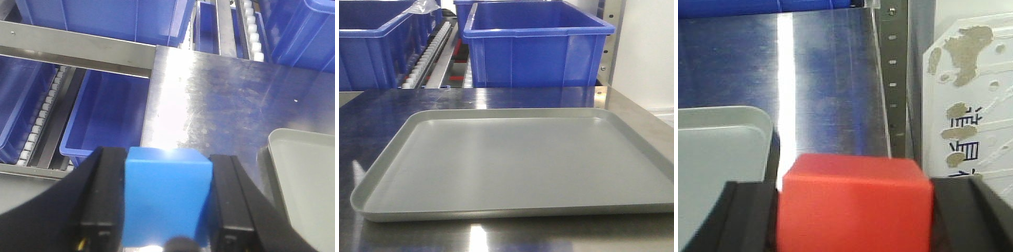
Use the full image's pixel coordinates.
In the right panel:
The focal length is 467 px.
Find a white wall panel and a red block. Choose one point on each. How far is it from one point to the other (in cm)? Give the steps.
White wall panel: pixel (1004, 110), depth ≈ 94.2 cm
Red block: pixel (854, 238), depth ≈ 9.5 cm
Offset in the image plane ≈ 30.4 cm
Depth offset = 94.2 − 9.5 = 84.7 cm
Total distance = √(offset in the image plane² + depth offset²) = √(30.4² + 84.7²) = 90.0 cm
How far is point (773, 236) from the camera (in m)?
0.095
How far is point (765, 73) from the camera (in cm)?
51.2
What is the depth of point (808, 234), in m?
0.095
